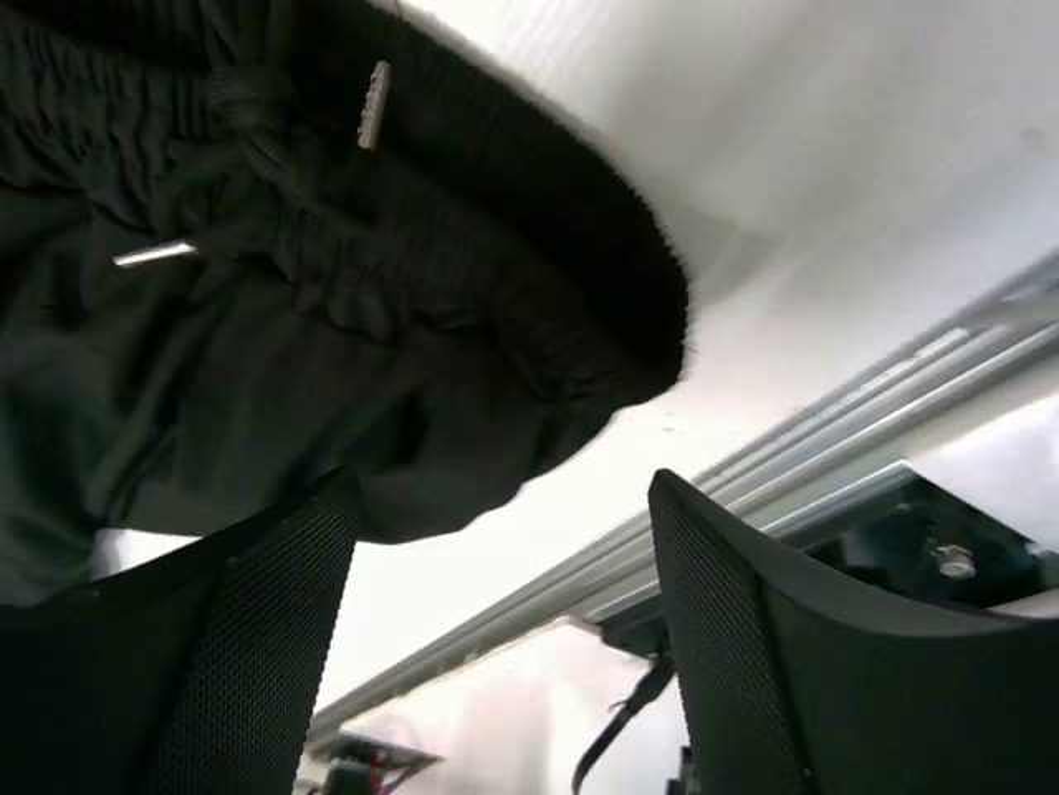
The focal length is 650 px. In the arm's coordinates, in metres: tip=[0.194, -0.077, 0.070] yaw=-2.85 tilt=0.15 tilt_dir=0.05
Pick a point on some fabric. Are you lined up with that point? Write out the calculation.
Fabric: pixel (427, 310)
Going straight down, the gripper lands at: (535, 329)
Offset right in the picture: about -0.031 m
Offset up in the picture: about 0.000 m
Picture right, in the arm's axes = (cos(yaw), sin(yaw)) = (cos(-2.85), sin(-2.85)) = (-0.958, -0.287)
Picture up, in the arm's axes = (-sin(yaw), cos(yaw)) = (0.287, -0.958)
Move = offset right * picture right + offset up * picture up = -0.031 * (-0.958, -0.287) + 0.000 * (0.287, -0.958) = (0.030, 0.009) m
Goal = tip + move = (0.194, -0.077) + (0.030, 0.009) = (0.224, -0.068) m
Length of the move = sqrt(0.030^2 + 0.009^2) = 0.031 m
Lined up (within 0.02 m)? 0.031 >= 0.02, so no
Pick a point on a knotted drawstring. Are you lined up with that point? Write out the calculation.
Knotted drawstring: pixel (270, 164)
Going straight down, the gripper lands at: (535, 329)
Offset right in the picture: about -0.064 m
Offset up in the picture: about 0.044 m
Picture right, in the arm's axes = (cos(yaw), sin(yaw)) = (cos(-2.85), sin(-2.85)) = (-0.958, -0.287)
Picture up, in the arm's axes = (-sin(yaw), cos(yaw)) = (0.287, -0.958)
Move = offset right * picture right + offset up * picture up = -0.064 * (-0.958, -0.287) + 0.044 * (0.287, -0.958) = (0.074, -0.024) m
Goal = tip + move = (0.194, -0.077) + (0.074, -0.024) = (0.268, -0.101) m
Length of the move = sqrt(0.074^2 + (-0.024)^2) = 0.078 m
Lined up (within 0.02 m)? 0.078 >= 0.02, so no
